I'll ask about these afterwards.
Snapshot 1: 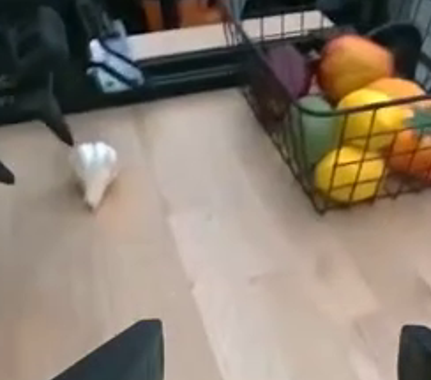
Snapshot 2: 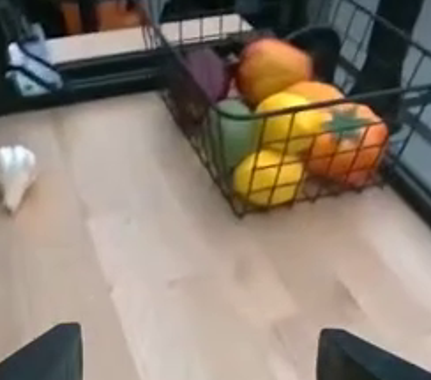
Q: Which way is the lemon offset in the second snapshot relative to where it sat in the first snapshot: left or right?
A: left
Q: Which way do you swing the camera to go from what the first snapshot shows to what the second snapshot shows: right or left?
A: right
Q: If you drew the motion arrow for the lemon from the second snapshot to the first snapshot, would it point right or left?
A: right
